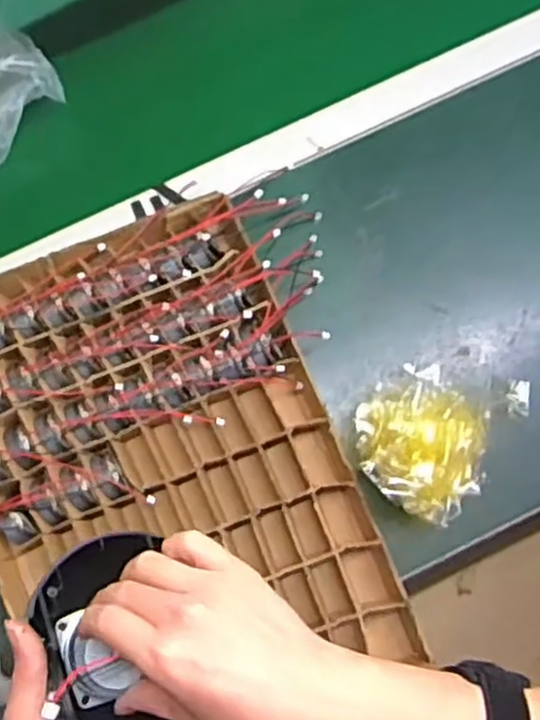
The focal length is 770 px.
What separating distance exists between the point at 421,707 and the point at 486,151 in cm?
59.1

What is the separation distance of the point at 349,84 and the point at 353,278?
23.9 centimetres

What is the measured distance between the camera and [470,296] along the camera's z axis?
0.787 meters

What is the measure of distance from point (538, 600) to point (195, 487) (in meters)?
1.031

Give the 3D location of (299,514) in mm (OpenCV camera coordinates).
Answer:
(25, 141, 695)

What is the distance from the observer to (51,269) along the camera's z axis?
0.684 m

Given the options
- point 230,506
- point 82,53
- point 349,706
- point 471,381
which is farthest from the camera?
point 82,53

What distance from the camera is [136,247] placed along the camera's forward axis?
2.301 ft

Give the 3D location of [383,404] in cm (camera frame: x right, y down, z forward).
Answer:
(9.6, 4.0, 68.9)

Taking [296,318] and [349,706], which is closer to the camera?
[349,706]

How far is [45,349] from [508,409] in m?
0.427

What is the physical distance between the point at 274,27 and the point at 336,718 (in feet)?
2.413

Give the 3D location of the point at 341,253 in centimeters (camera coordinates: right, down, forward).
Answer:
(6.6, -10.2, 78.1)

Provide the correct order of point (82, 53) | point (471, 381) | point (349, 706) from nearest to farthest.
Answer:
point (349, 706) < point (471, 381) < point (82, 53)

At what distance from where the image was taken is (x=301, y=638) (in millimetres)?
362

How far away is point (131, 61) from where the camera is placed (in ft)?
2.837

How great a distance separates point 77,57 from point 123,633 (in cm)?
69.1

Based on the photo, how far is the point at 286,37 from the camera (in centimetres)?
87.0

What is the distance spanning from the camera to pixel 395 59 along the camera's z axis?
858 mm

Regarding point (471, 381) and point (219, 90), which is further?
point (219, 90)

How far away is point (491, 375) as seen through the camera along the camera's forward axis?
2.479 feet

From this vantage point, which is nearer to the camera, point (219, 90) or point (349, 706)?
point (349, 706)

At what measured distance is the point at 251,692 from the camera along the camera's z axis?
0.340m
